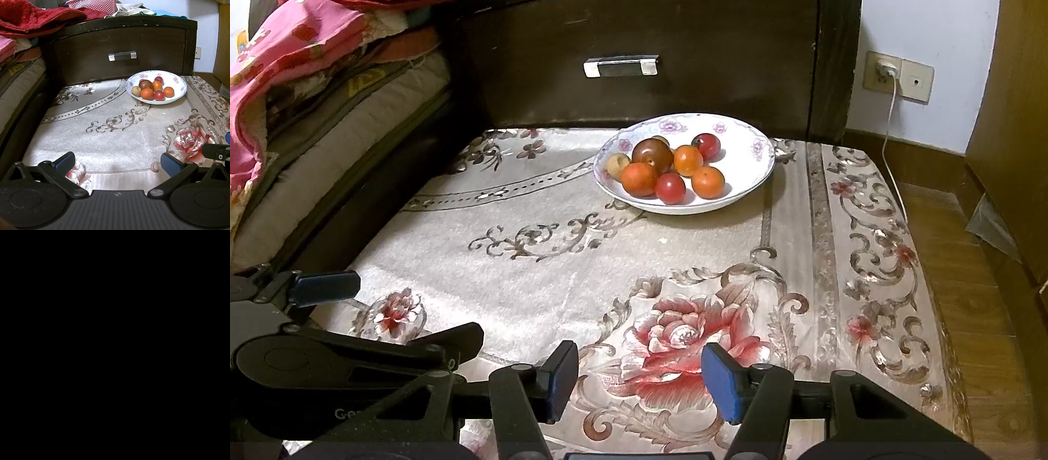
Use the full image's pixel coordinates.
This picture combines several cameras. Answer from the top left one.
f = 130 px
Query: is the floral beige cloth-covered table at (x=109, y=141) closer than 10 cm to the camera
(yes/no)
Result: No
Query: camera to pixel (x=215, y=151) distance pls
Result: 11.2 cm
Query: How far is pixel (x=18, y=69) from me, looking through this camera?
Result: 28.5 cm
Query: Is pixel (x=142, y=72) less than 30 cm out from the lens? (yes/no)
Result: No
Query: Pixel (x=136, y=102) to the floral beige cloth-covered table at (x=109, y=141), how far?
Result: 14.4 cm
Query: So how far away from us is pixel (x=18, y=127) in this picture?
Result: 26.5 cm
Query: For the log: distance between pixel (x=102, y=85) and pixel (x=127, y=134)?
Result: 22.7 cm
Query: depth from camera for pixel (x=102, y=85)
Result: 44.4 cm
